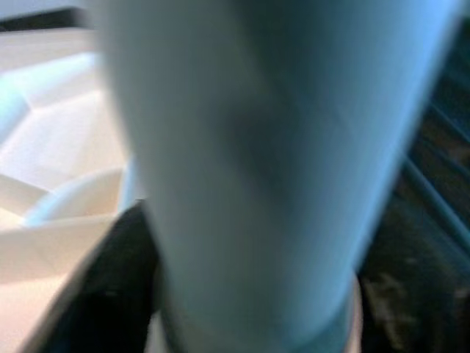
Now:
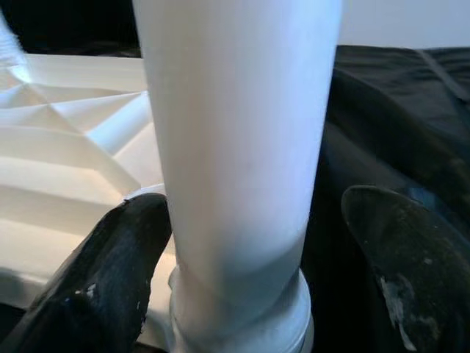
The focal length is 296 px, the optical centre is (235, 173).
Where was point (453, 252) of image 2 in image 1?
on the gripper
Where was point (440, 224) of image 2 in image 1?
on the gripper
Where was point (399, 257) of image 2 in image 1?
on the gripper
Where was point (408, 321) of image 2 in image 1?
on the gripper
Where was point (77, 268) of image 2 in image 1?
on the gripper
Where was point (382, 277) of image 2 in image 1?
on the gripper
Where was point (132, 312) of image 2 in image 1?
on the gripper
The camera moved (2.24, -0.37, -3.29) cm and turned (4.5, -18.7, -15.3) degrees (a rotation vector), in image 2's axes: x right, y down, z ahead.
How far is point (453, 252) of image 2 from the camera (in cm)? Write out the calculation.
Same point in image 1: it moves with the camera, so can't triangulate
Depth ≈ 6.2 cm
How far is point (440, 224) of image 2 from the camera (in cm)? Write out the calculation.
Same point in image 1: it moves with the camera, so can't triangulate
Depth ≈ 7.0 cm
